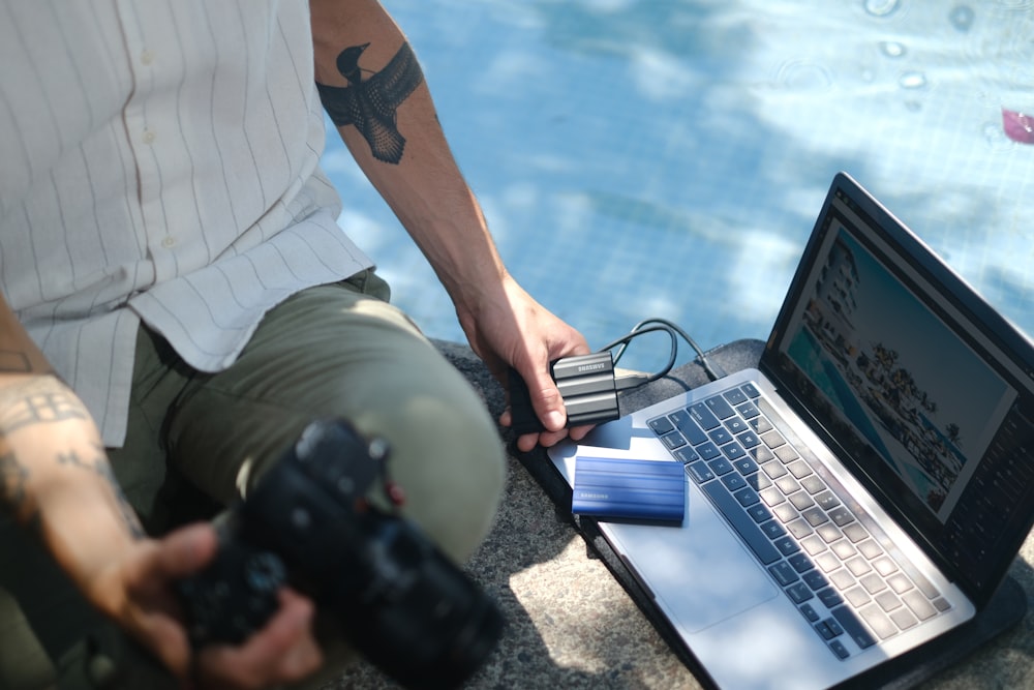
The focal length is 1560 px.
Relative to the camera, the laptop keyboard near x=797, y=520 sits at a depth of 44.5 inches.
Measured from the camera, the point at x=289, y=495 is 31.8 inches away.
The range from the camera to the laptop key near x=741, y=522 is 44.6 inches.
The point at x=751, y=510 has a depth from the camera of 45.0 inches.
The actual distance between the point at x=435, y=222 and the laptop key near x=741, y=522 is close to 13.3 inches.
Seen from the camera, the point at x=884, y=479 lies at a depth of 44.3 inches.
